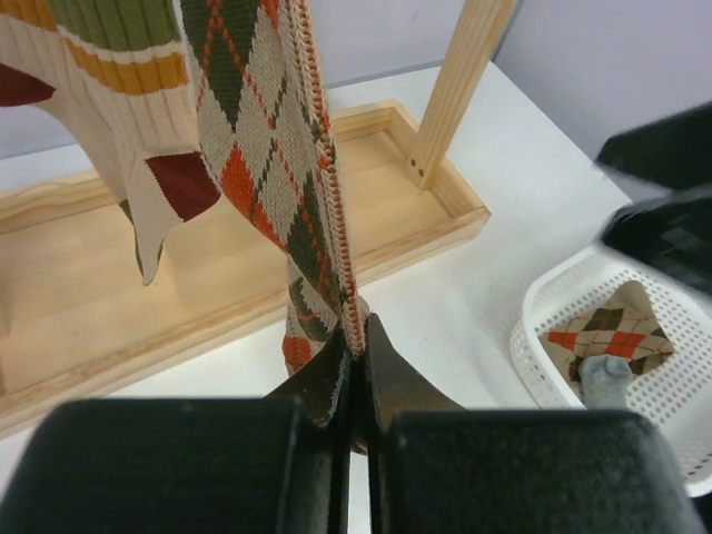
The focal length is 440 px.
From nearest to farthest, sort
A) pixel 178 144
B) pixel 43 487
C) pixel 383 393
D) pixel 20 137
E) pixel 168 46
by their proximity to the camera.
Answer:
pixel 43 487
pixel 383 393
pixel 168 46
pixel 178 144
pixel 20 137

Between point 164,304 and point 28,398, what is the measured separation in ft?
0.47

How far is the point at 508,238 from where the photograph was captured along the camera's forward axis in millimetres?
610

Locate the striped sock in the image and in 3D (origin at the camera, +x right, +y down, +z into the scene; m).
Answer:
[121,134], at (-0.140, -0.079, 0.253)

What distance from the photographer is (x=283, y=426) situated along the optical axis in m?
0.03

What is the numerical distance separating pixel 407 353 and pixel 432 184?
0.817ft

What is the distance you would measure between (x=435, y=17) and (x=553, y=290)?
20.60 inches

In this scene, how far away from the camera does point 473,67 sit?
0.46m

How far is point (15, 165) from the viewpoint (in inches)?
20.92

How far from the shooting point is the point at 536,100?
848 millimetres

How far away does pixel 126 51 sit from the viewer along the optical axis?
0.705 feet

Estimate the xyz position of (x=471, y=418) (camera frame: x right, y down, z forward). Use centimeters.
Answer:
(0.8, 1.2, 3.3)

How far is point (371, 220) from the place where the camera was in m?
0.57

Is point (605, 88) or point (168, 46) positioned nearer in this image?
point (168, 46)

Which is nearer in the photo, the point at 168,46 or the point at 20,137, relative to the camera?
the point at 168,46

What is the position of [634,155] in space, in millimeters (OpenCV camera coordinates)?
(112, -47, 178)

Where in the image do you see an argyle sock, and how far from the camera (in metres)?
(606, 334), 0.516 metres

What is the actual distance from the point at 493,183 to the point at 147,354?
52.1 cm

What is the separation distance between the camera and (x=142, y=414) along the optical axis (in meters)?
0.03
